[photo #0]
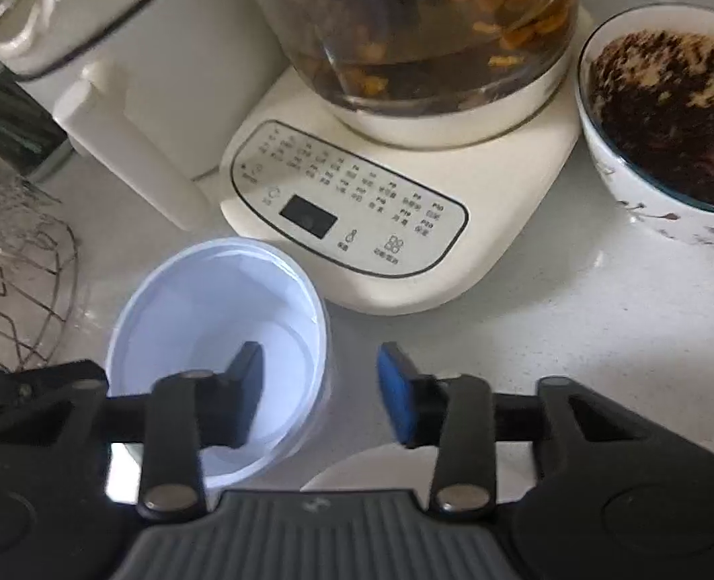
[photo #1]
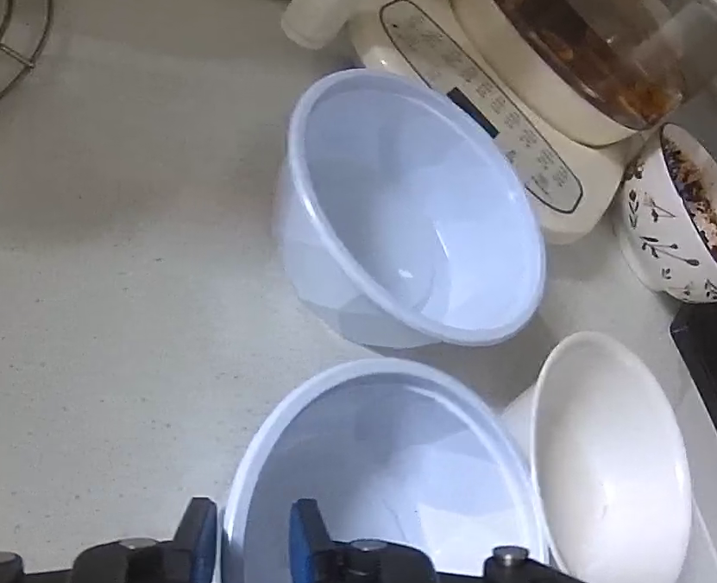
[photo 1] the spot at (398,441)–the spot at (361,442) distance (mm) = 13
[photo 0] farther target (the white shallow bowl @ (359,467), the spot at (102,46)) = spot at (102,46)
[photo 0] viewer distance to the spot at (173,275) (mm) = 241
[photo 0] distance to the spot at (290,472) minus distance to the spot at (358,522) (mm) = 172
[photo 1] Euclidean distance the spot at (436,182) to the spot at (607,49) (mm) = 125
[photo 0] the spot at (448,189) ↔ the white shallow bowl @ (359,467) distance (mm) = 125
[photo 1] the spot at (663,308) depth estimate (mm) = 414
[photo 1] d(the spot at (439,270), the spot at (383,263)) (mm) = 29
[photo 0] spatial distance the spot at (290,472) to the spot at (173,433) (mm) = 168
